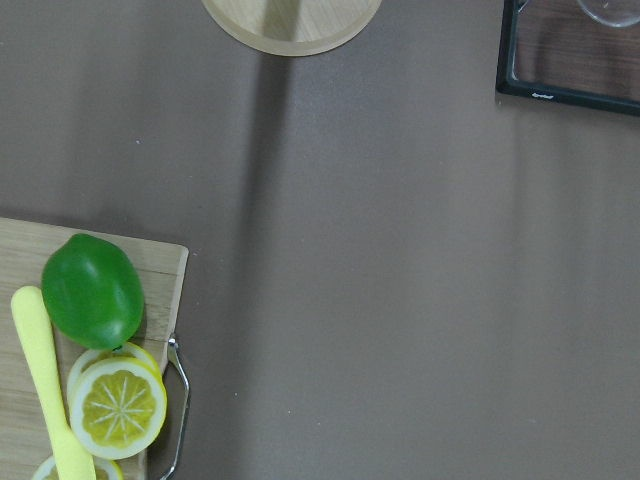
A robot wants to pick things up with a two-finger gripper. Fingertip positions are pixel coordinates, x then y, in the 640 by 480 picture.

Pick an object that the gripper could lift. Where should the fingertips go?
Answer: [[57, 342], [147, 241]]

